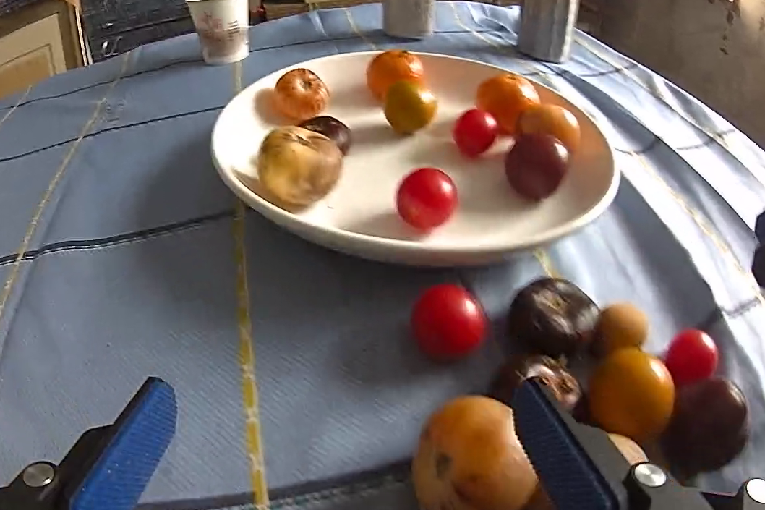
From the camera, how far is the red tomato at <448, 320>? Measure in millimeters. Depth: 168 millimeters.
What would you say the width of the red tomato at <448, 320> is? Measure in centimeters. It's about 2.9 centimeters across.
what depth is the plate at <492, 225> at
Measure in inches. Looks like 9.0 inches.
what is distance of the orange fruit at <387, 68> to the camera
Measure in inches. Its depth is about 12.6 inches.
